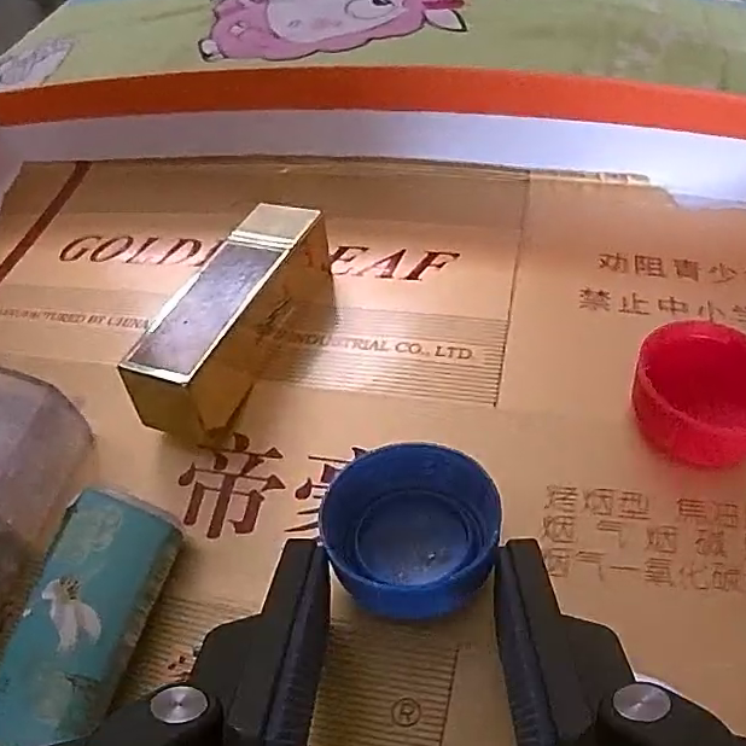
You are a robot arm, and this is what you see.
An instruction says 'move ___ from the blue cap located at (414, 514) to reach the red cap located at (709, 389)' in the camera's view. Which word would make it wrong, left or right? left
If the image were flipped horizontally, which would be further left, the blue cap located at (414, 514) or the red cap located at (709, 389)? the red cap
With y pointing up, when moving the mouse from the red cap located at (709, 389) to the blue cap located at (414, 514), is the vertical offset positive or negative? negative
